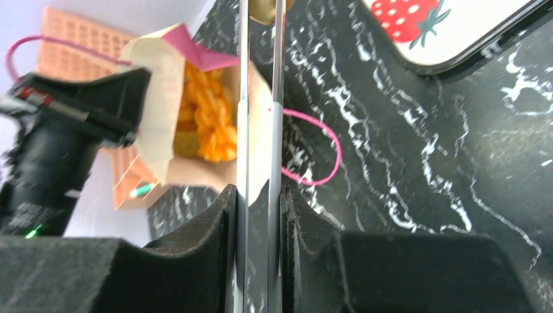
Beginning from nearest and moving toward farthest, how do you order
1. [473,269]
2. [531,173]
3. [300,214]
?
[473,269] < [300,214] < [531,173]

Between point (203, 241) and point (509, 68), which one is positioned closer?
point (203, 241)

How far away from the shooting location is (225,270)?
0.096 metres

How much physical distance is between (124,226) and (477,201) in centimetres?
84.4

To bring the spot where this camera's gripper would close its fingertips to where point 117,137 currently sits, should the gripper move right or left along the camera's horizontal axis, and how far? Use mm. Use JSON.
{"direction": "left", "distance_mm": 149}

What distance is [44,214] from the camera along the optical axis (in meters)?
0.244

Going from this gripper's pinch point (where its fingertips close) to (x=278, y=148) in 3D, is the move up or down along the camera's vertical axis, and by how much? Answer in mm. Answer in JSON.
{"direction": "up", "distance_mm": 22}

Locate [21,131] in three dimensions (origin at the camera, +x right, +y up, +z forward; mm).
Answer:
(-222, 24, 243)

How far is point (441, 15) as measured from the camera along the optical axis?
0.275m

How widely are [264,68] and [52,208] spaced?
351mm

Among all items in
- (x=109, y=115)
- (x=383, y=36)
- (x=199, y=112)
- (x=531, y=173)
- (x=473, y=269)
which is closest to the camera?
(x=473, y=269)

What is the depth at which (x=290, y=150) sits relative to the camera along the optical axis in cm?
42.2

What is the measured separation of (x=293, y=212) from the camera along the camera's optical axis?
0.345 feet

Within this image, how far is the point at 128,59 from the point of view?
0.315 metres

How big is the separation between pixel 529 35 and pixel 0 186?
45.7cm

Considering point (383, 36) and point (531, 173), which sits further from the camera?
point (383, 36)

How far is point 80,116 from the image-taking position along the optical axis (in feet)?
0.835

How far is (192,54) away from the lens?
316 mm

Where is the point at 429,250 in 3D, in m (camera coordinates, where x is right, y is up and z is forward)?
(0.018, -0.011, 0.033)

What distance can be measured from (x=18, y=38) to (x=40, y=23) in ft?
0.223

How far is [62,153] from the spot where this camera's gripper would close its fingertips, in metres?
0.210

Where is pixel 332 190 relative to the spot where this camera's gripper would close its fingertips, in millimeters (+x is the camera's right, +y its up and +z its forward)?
(80, -23, 212)

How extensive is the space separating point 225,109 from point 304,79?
121 millimetres

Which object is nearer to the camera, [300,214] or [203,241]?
[203,241]

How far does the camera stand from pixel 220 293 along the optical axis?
8.8cm

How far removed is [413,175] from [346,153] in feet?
0.276

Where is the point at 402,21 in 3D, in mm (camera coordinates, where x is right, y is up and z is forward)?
(136, 149, 304)
